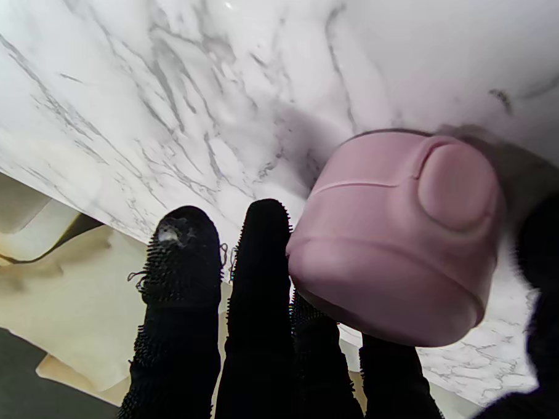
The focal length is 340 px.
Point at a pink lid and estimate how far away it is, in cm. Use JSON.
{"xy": [398, 236], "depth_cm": 7.9}
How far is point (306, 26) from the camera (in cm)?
8.3
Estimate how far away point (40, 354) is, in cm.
35.8
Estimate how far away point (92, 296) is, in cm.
38.4
